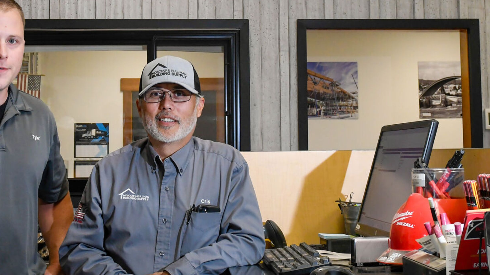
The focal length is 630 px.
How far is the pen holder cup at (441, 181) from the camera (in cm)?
167.1
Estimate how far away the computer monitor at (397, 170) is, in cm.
197.9
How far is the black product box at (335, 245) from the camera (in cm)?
214.3
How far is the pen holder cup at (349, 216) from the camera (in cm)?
234.4
